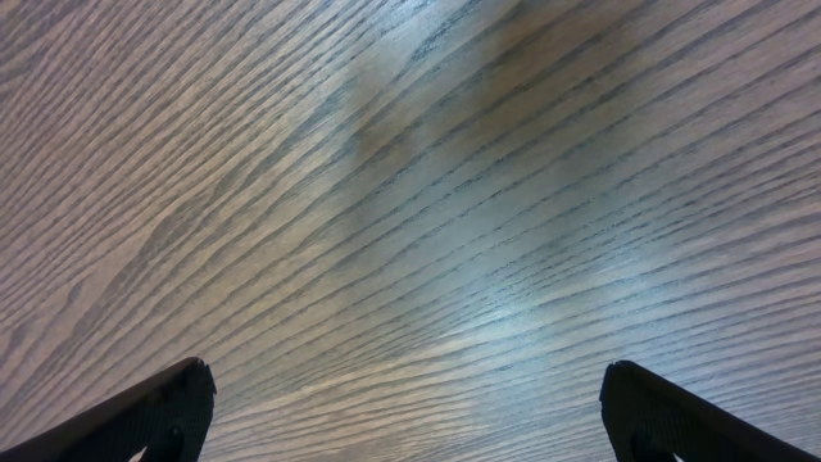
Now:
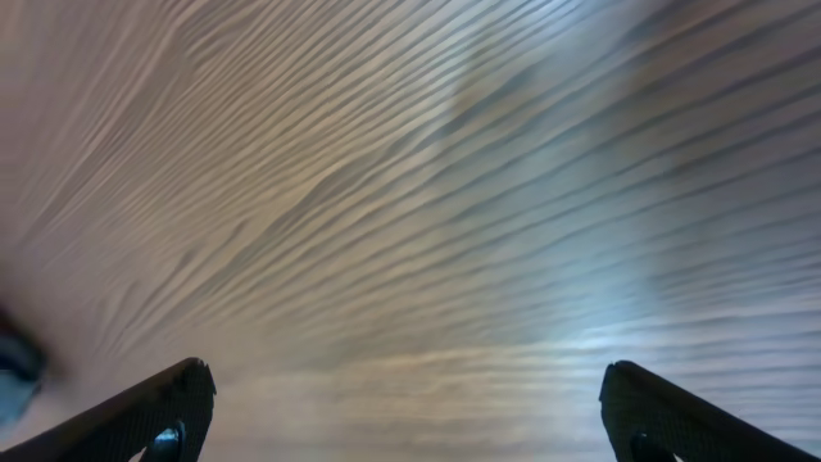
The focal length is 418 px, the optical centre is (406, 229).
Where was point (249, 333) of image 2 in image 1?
hidden
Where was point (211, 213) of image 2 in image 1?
[37, 281]
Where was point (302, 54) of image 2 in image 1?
[103, 97]
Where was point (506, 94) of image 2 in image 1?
[317, 119]
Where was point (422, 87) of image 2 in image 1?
[237, 121]
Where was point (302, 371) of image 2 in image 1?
hidden
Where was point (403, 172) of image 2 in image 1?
[238, 208]
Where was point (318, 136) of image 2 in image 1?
[141, 182]
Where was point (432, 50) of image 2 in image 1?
[238, 83]
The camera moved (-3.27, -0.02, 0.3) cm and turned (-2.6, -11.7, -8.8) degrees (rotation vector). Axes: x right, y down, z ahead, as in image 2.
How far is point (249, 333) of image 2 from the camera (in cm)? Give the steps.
Match in image 1: hidden, so can't triangulate
Depth by eye ~ 32.0 cm
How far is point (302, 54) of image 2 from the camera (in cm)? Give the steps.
Match in image 1: (103, 97)
Lens distortion: small
Corrected for the turn = (103, 97) rotated by (2.6, 11.7, 8.8) degrees = (236, 57)
Parallax in x = 236 - 302 = -66 px
Pixels from centre = 236 - 406 = -170 px
Depth = (focal length * move right - pixels from centre * move ahead) / parallax = (418 * (-3.27) - (-170) * 0.3) / (-66) = (-1366.86 - (-51)) / (-66) = -1315.86 / (-66) = 19.9 cm
